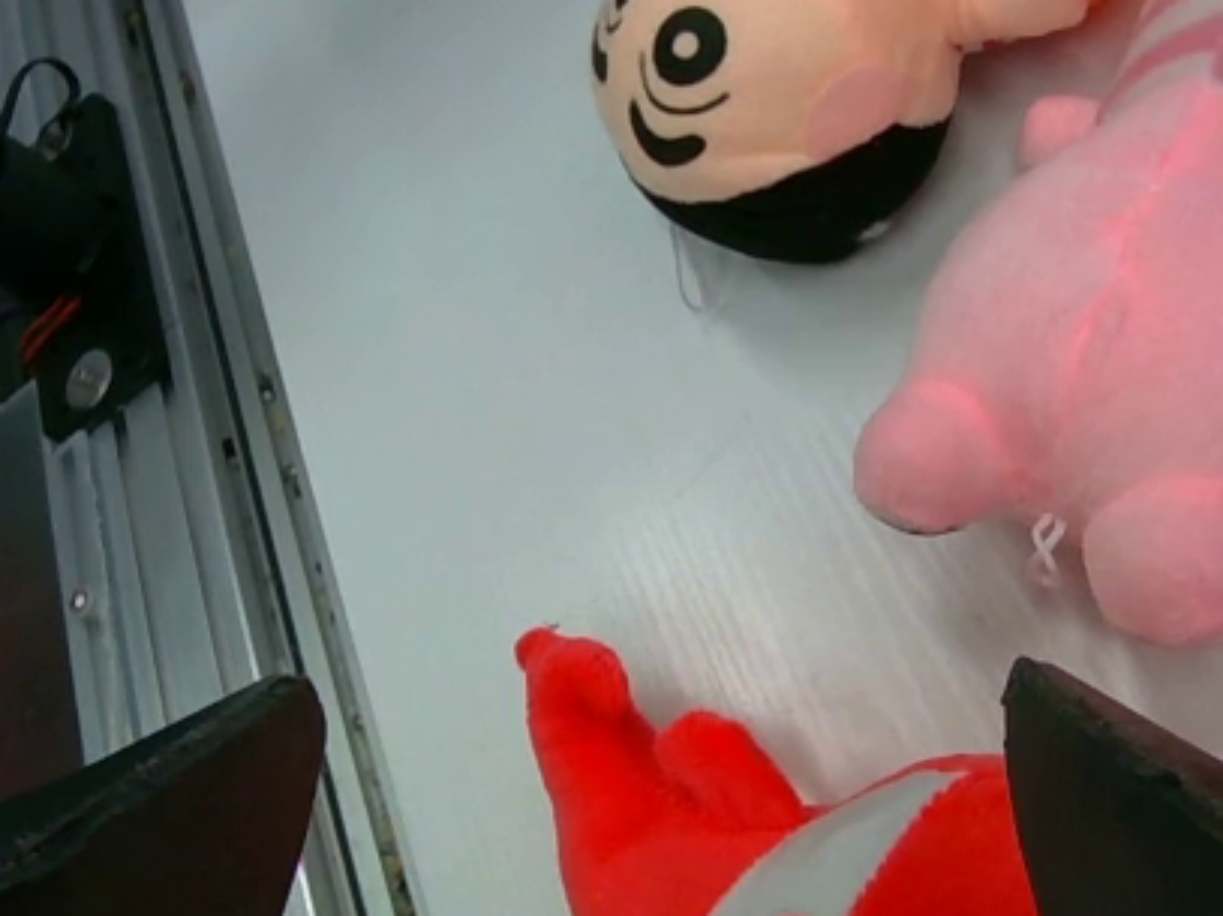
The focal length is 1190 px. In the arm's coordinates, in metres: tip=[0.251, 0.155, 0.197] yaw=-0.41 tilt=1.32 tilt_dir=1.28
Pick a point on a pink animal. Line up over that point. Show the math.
Pink animal: pixel (1185, 352)
Spot straight below the gripper: (877, 819)
Error right in the image ≈ 0.068 m
Error up in the image ≈ 0.089 m
Image right, in the arm's axes = (cos(yaw), sin(yaw)) = (cos(-0.41), sin(-0.41)) = (0.917, -0.399)
Image up, in the arm's axes = (-sin(yaw), cos(yaw)) = (0.399, 0.917)
Move = error right × image right + error up × image up = 0.068 × (0.917, -0.399) + 0.089 × (0.399, 0.917) = (0.098, 0.054) m
Goal = tip + move = (0.251, 0.155) + (0.098, 0.054) = (0.349, 0.209) m
Length of the move = √(0.098² + 0.054²) = 0.112 m
Lined up before the move (within 0.02 m)? 0.112 ≥ 0.02, so no
